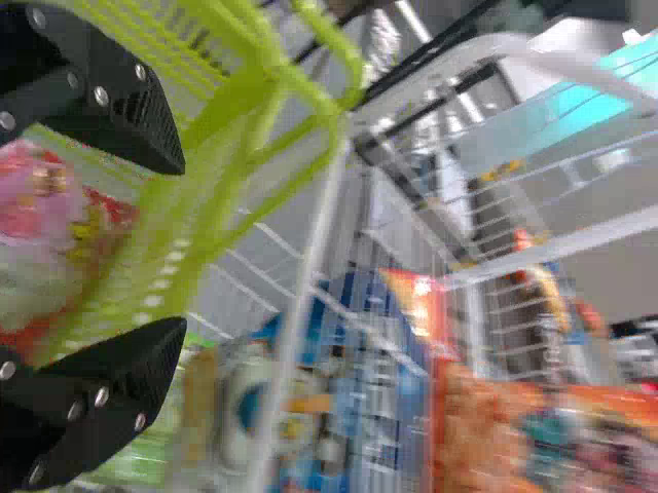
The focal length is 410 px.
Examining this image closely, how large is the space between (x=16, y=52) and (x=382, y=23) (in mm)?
4370

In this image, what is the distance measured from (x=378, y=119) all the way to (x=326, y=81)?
2381 mm

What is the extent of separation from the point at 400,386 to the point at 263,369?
14.0cm

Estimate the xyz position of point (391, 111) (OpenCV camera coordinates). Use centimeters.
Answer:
(5.0, -11.7, 35.5)

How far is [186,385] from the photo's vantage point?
464 mm

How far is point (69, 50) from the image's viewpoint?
0.097 meters

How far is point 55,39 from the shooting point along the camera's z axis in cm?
9.3

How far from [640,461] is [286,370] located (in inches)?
9.16

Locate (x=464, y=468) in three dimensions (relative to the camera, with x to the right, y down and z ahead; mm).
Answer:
(89, 154, 273)

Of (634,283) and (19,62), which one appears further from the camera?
(634,283)

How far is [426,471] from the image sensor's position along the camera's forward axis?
30.5 cm

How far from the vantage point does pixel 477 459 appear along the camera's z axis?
0.273m

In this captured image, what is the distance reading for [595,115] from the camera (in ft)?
6.264

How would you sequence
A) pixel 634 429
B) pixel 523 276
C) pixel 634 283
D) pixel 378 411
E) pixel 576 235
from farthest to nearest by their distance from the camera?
pixel 634 283 → pixel 523 276 → pixel 576 235 → pixel 378 411 → pixel 634 429

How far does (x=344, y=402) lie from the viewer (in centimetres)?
36.0

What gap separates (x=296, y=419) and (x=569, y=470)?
0.702ft

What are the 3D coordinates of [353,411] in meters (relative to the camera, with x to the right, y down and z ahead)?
(0.017, 0.146, 0.352)

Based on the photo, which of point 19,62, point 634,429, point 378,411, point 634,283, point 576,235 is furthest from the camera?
point 634,283

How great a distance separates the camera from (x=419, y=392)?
0.360 metres

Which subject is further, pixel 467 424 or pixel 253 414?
pixel 253 414

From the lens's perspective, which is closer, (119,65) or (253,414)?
(119,65)

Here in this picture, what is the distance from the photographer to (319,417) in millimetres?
359

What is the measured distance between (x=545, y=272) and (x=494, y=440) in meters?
1.274
